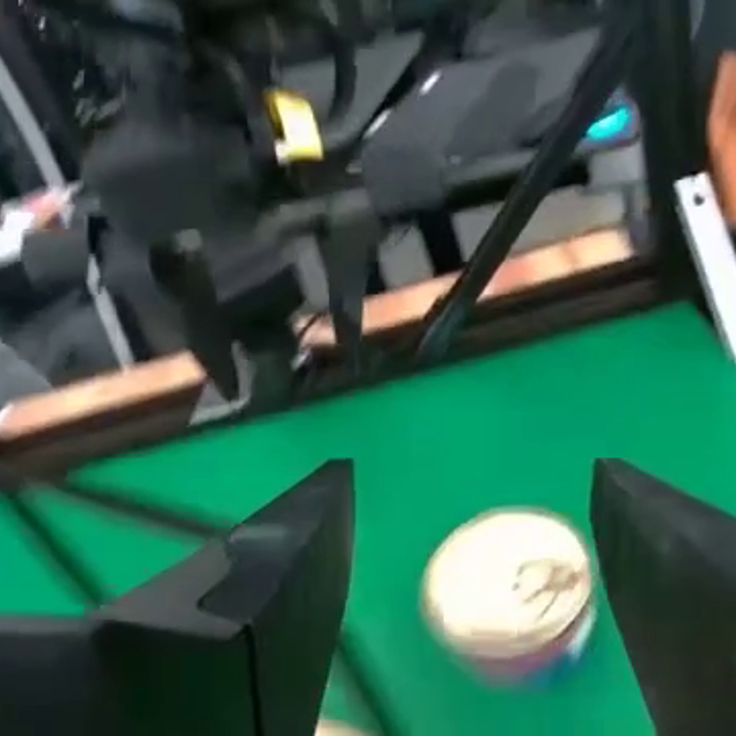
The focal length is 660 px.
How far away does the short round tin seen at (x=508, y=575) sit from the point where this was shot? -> 32.9 centimeters.
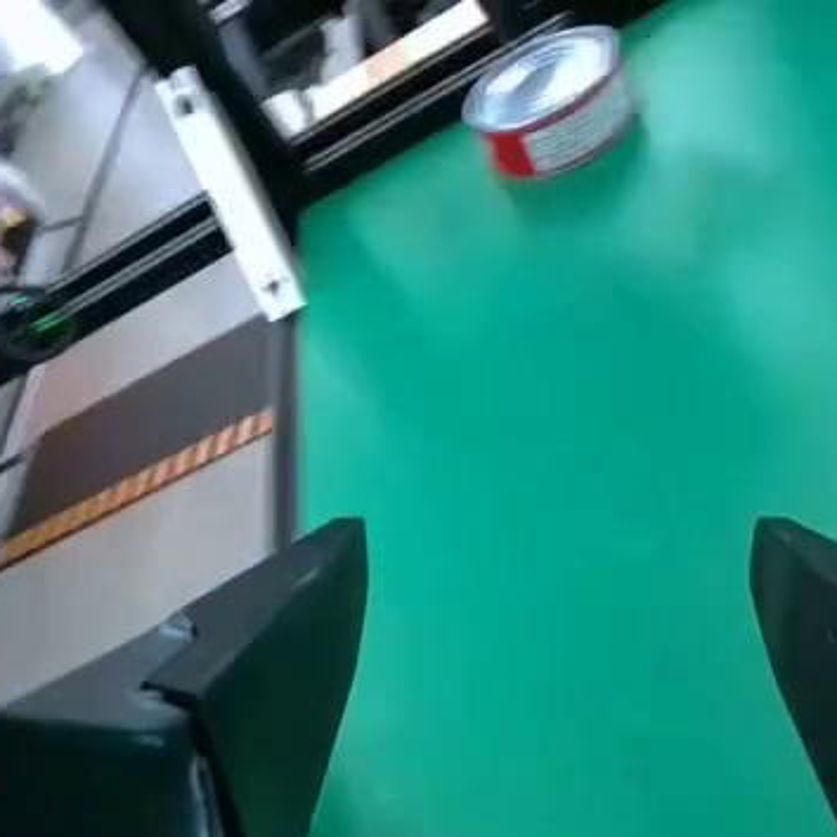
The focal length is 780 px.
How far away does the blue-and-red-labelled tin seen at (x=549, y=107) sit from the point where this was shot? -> 39.0 centimeters.
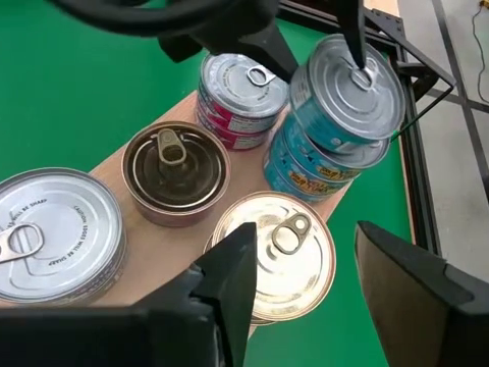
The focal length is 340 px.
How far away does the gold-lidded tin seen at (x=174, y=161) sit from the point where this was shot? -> 26.0 centimeters.
